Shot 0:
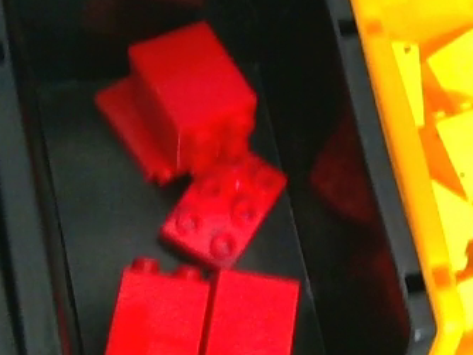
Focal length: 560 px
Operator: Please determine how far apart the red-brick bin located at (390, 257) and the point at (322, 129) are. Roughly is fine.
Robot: approx. 6 centimeters
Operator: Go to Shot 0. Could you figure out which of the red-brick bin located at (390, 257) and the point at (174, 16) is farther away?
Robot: the point at (174, 16)
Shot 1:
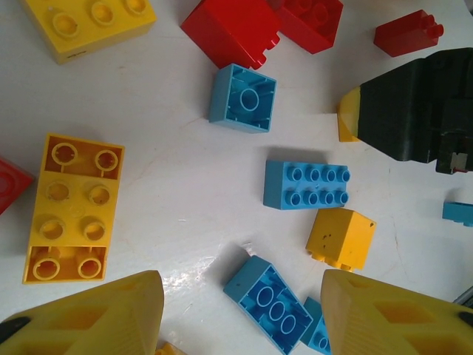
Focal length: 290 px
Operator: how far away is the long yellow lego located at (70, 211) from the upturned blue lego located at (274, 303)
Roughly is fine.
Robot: approx. 13 centimeters
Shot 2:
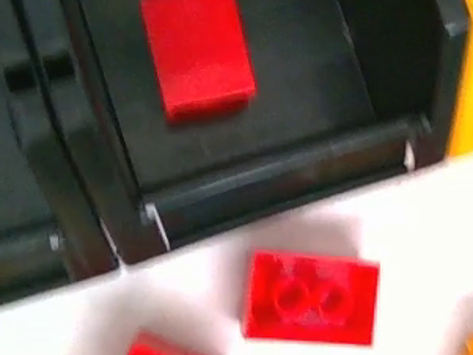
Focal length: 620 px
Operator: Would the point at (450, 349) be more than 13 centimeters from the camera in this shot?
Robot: yep
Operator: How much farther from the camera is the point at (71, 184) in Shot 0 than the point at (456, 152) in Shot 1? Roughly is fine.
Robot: 7 centimeters
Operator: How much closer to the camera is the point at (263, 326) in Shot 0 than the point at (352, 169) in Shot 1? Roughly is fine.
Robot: 5 centimeters
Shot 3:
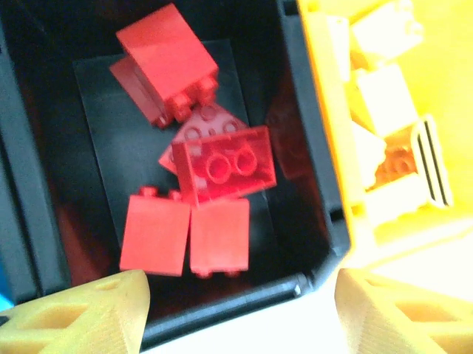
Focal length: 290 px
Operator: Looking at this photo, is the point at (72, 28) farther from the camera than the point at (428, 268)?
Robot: nope
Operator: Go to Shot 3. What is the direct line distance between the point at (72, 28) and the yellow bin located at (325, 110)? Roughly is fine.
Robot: approx. 13 centimeters
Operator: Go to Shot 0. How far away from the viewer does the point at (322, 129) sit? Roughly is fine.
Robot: approx. 21 centimeters
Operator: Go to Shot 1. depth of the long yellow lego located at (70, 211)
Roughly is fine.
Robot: approx. 12 centimeters
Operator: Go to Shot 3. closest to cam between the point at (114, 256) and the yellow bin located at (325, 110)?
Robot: the yellow bin located at (325, 110)
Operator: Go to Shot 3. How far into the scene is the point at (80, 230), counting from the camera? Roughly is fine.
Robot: approx. 12 centimeters
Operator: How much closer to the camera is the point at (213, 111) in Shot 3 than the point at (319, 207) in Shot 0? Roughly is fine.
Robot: 5 centimeters
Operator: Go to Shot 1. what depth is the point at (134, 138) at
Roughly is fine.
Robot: approx. 15 centimeters
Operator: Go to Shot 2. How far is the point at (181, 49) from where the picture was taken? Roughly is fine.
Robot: approx. 21 centimeters
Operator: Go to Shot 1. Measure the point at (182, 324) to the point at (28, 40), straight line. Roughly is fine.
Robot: approx. 17 centimeters
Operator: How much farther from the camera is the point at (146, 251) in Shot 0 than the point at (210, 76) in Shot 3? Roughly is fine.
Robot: 9 centimeters
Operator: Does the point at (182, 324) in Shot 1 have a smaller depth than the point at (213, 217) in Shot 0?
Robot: yep
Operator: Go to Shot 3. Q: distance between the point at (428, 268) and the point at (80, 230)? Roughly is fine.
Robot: approx. 24 centimeters
